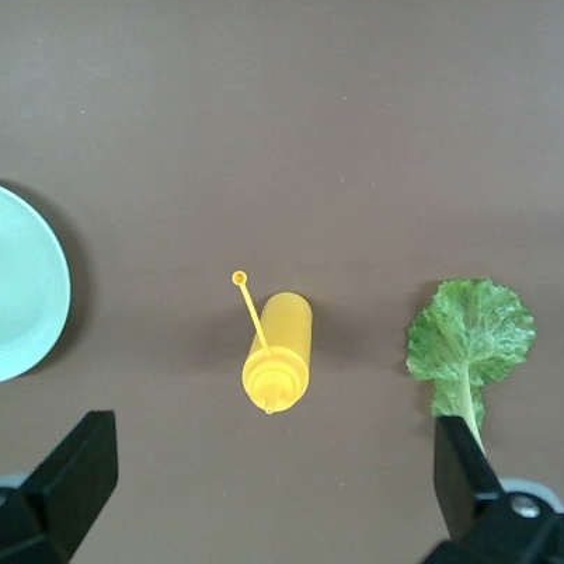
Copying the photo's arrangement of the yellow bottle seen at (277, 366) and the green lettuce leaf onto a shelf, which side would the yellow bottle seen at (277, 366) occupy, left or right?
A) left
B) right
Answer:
A
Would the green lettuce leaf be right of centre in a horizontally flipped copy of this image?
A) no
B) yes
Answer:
A
